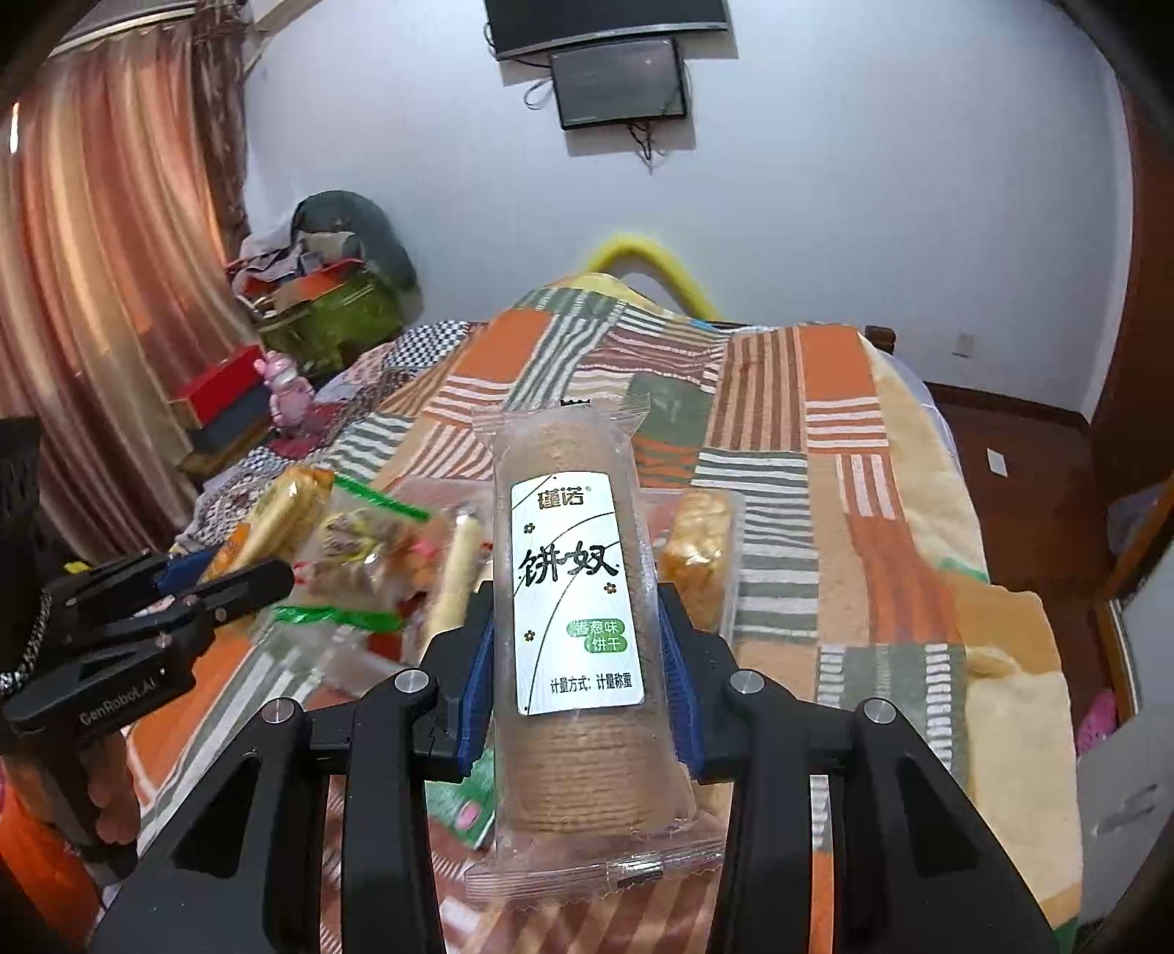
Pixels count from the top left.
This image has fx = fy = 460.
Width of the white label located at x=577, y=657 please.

Roughly 0.9 inches

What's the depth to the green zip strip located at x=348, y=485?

Roughly 11.1 inches

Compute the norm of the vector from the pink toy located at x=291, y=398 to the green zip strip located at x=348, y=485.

Roughly 36.0 inches

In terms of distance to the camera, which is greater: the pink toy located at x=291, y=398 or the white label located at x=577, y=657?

The pink toy

